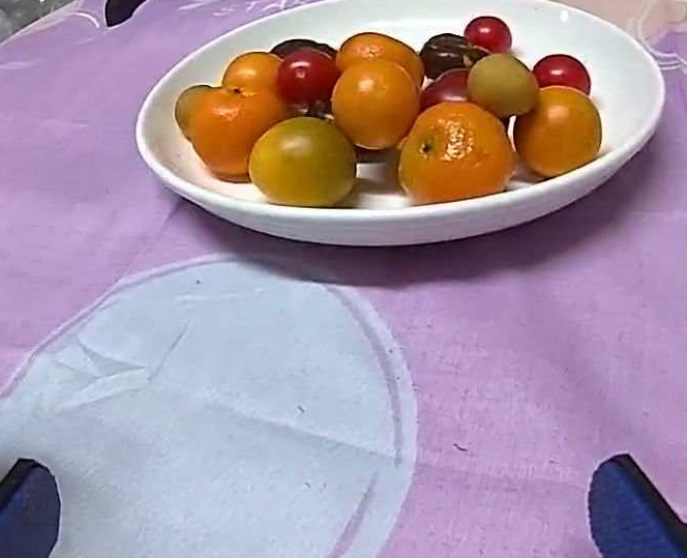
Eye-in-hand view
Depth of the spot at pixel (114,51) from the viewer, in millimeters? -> Roughly 482 millimetres.
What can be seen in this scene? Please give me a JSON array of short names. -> ["white oval plate", "orange fruits", "small red fruits", "greenish fruits", "dark brown wrinkled fruits", "purple cloth with a pale printed shape", "blue and black gripper tips"]
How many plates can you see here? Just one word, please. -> One
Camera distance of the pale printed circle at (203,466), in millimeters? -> Its depth is about 185 millimetres.
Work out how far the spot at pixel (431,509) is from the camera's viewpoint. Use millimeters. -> Approximately 163 millimetres.
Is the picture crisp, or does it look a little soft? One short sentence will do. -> The picture is a little soft, though everything is still easy to make out.
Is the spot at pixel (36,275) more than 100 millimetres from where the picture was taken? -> Yep
